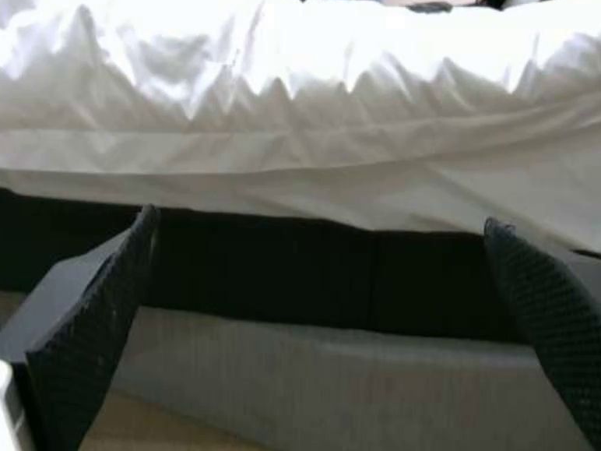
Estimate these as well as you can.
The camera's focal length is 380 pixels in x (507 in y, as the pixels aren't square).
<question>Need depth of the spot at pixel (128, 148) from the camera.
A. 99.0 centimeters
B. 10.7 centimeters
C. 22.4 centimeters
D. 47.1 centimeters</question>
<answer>D.</answer>
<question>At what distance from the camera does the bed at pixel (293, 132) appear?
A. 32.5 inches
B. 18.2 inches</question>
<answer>B.</answer>
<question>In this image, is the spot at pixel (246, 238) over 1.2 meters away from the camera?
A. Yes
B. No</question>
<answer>B.</answer>
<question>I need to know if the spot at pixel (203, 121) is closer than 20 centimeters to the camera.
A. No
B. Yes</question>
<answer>A.</answer>
